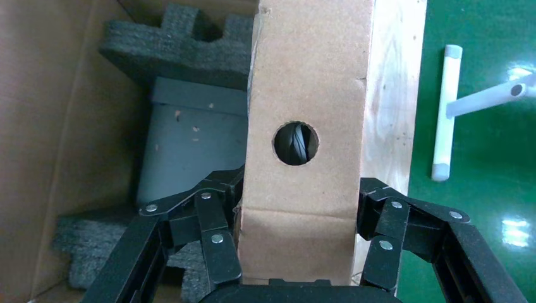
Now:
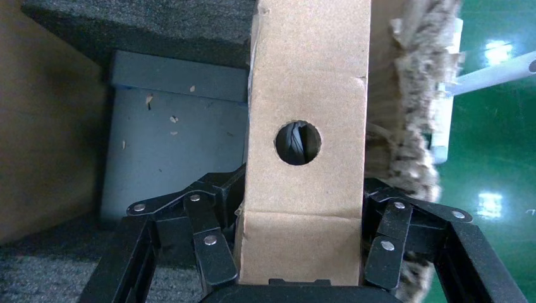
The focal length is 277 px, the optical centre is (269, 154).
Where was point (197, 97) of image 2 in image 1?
[214, 112]
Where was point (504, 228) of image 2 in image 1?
[511, 248]
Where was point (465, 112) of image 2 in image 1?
[467, 132]
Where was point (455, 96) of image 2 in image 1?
[456, 117]
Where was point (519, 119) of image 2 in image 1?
[522, 140]
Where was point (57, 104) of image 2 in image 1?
[112, 115]
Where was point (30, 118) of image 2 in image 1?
[95, 124]
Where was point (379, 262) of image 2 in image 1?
on the gripper
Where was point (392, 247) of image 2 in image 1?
on the gripper
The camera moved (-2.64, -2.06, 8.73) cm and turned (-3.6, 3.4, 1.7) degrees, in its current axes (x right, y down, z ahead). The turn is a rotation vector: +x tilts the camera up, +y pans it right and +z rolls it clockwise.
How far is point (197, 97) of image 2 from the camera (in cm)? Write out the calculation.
Match in image 1: (214, 112)
Lens distortion: small
With the camera's turn undone = (214, 112) rotated by (3.6, -3.4, -1.7) degrees = (194, 95)
Parallax in x = 194 − 197 = -3 px, too small to triangulate
Estimated depth ≈ 33.6 cm
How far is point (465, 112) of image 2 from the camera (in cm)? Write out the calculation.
Match in image 1: (467, 132)
Lens distortion: small
With the camera's turn undone = (467, 132) rotated by (3.6, -3.4, -1.7) degrees = (444, 110)
Parallax in x = 444 − 465 = -21 px
Pixels from centre = 444 − 269 = 175 px
Depth = (focal length × move right − pixels from centre × move ahead) ÷ parallax = (277 × (-2.64) − 175 × 8.73) ÷ (-21) = (-731.28 − 1527.75) ÷ (-21) = -2259.03 ÷ (-21) = 107.6 cm
